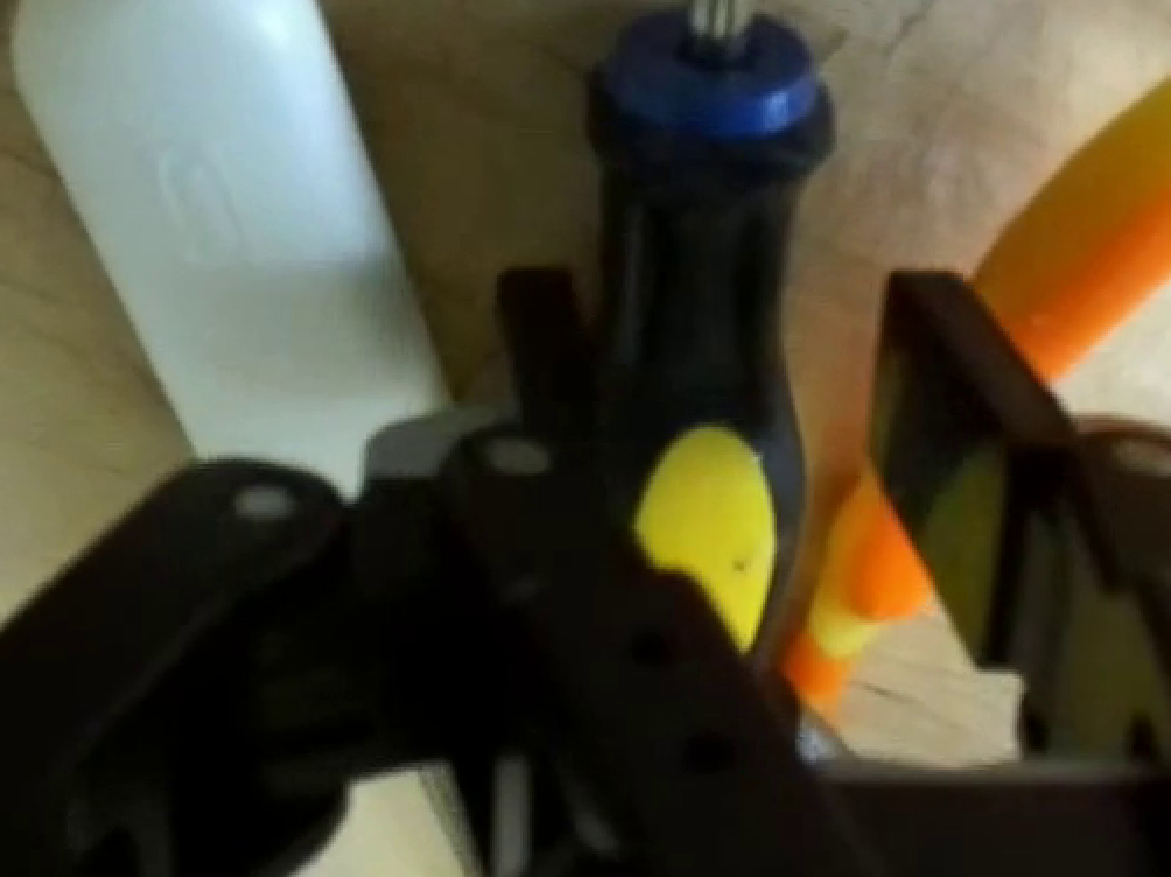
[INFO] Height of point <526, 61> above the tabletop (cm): 0
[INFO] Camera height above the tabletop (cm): 15
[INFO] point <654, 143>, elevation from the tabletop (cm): 2
